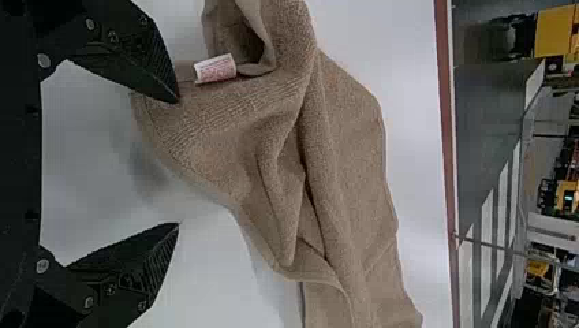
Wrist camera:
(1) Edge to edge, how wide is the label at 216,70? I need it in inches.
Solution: around 0.6 in
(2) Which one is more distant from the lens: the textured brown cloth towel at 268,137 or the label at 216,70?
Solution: the textured brown cloth towel
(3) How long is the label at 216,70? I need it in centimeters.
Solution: around 2.7 cm
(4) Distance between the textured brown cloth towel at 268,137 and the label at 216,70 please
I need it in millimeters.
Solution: around 62 mm
